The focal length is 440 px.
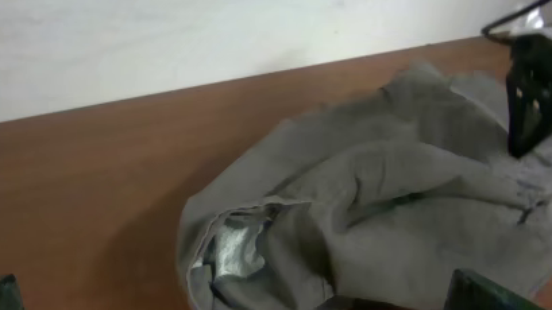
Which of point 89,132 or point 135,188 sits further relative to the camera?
point 89,132

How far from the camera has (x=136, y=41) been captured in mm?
574

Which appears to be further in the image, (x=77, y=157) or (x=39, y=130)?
(x=39, y=130)

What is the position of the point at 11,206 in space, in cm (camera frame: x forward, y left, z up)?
(43.4, 27.5, -5.4)

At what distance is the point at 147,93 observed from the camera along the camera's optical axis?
625 millimetres

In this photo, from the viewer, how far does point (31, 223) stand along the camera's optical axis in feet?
1.373

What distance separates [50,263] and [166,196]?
5.05 inches

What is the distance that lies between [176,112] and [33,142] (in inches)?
7.28

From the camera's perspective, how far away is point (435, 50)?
77.6 centimetres

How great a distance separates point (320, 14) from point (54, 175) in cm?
44.3

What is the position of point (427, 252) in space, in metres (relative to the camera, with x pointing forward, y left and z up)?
(0.338, -0.111, -0.072)

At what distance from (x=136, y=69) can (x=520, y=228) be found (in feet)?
1.597

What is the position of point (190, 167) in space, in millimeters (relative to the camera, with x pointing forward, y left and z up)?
(496, 98, -14)

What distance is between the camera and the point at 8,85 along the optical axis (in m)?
0.536

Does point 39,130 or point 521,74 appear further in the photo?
point 39,130

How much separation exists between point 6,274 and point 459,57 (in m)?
0.718

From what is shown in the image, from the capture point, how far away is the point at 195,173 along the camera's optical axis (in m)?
0.490

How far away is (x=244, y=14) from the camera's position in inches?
24.34

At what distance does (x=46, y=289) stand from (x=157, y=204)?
0.130 meters

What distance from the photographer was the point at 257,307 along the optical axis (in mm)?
320

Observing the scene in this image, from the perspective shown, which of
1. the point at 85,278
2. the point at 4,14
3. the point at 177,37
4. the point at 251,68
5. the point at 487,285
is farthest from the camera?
the point at 251,68

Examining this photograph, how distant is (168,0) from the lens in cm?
56.2

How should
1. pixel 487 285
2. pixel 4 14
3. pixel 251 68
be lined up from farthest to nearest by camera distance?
pixel 251 68
pixel 4 14
pixel 487 285
